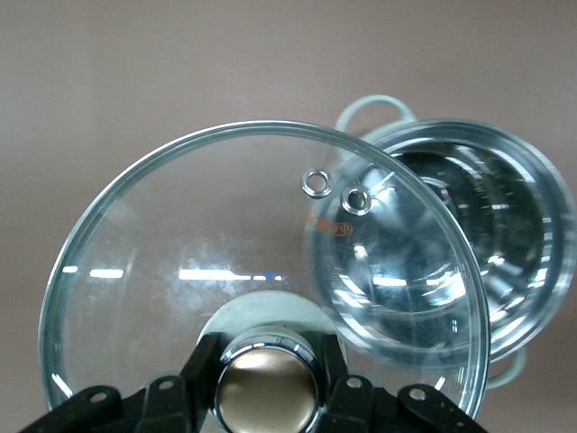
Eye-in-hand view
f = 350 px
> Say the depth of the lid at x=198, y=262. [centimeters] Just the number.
21.2
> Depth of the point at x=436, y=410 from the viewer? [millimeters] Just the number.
98
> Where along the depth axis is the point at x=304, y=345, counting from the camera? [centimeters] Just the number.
13.8
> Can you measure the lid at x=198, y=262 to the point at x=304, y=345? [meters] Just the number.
0.099
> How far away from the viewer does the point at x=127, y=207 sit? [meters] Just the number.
0.192
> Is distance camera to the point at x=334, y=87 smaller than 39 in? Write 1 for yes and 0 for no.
1
